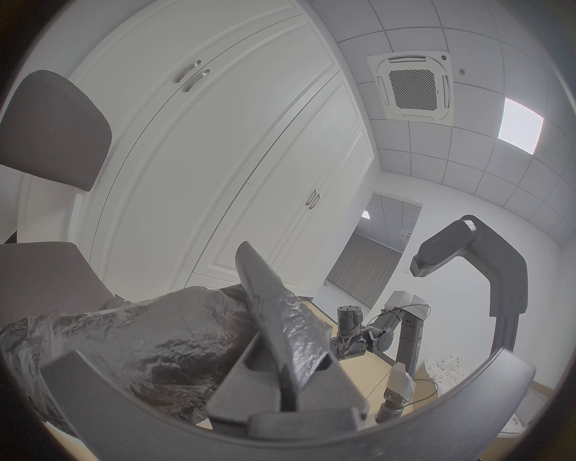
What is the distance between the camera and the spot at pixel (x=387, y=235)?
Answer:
4.98 m
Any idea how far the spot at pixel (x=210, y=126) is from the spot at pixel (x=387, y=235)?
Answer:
5.98 m
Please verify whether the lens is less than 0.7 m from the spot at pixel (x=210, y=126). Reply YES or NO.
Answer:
YES
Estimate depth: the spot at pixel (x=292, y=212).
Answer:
0.83 m
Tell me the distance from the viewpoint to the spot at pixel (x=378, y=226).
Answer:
4.83 m
